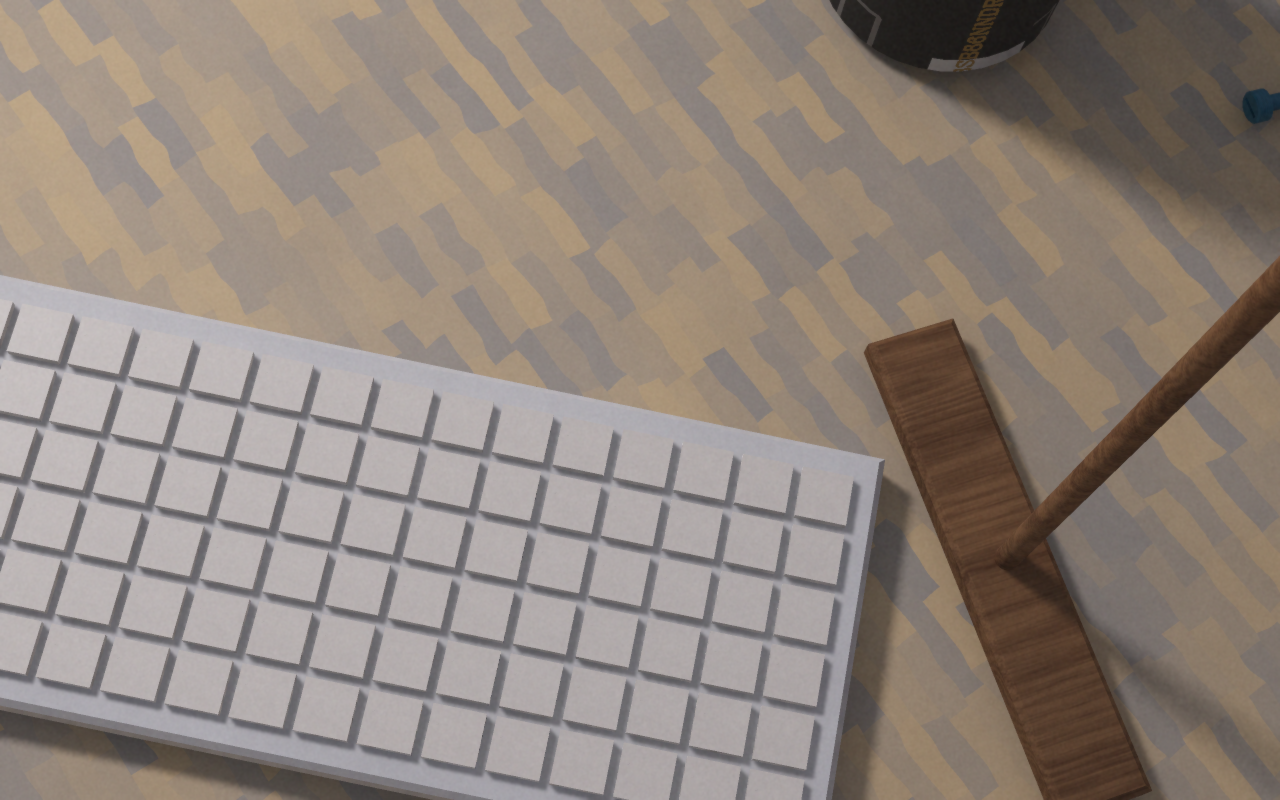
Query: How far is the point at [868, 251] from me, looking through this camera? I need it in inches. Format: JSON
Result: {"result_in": 25.0}
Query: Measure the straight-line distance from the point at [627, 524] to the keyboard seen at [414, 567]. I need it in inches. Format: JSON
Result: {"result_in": 2.6}
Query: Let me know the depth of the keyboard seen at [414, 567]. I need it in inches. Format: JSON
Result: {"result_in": 22.6}
